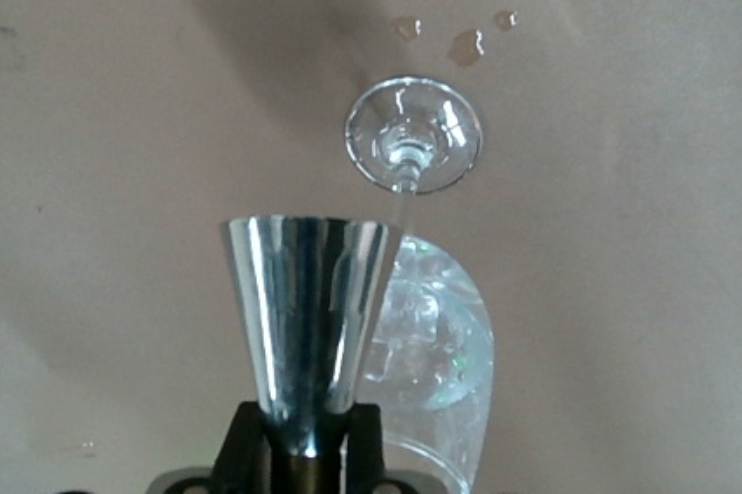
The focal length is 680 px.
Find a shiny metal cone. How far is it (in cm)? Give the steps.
Position in the image: (311, 274)
Opposite edges: (312, 217), (312, 456)
Size in pixels = 456 − 217 = 239 px
Real size ≈ 4.9 cm
Depth = focal length × real size / size in pixels = 680 × 4.9 / 239 = 13.9 cm
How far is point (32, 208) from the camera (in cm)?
42.4
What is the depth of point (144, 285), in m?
0.454
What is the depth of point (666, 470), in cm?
49.4
